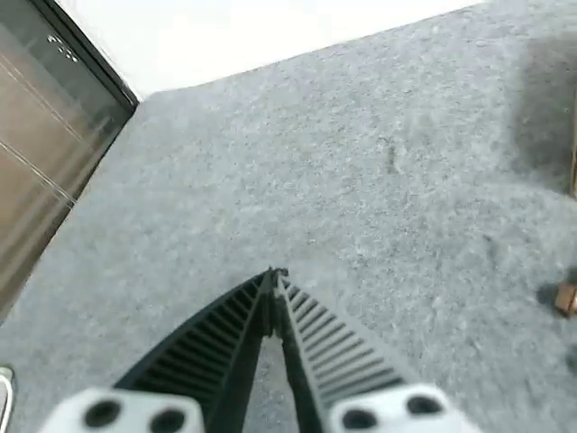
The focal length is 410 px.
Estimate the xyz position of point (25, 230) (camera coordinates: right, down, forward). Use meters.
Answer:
(-0.431, 0.023, 0.670)

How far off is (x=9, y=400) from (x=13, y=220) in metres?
0.41

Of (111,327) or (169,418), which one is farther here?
(111,327)

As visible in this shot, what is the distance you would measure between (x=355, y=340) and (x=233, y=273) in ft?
0.74

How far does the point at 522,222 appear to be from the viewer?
0.24 meters

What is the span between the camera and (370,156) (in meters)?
0.33

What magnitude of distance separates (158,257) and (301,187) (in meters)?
0.14

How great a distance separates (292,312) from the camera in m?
0.11

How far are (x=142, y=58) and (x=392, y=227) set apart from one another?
540 millimetres

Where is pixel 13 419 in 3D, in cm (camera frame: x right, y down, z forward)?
(-22.0, 16.2, 32.3)

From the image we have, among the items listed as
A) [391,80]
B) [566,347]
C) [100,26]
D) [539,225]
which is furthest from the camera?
[100,26]

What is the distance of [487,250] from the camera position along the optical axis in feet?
0.80

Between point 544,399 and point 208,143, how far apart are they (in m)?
0.36

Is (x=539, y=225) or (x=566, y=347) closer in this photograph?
(x=566, y=347)

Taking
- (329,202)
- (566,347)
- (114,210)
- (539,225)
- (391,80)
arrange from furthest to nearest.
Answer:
(114,210) > (391,80) > (329,202) > (539,225) > (566,347)

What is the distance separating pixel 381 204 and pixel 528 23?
0.21 m

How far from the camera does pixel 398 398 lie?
75 mm

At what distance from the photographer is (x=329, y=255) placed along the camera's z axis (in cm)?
28.6

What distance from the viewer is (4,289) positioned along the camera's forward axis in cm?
64.0

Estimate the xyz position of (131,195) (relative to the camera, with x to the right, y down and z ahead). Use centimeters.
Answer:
(-17.0, -2.3, 44.1)

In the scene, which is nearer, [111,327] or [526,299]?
[526,299]

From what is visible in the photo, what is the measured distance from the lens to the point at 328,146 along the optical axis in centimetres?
35.3

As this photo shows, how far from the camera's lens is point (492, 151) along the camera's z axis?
0.28 meters
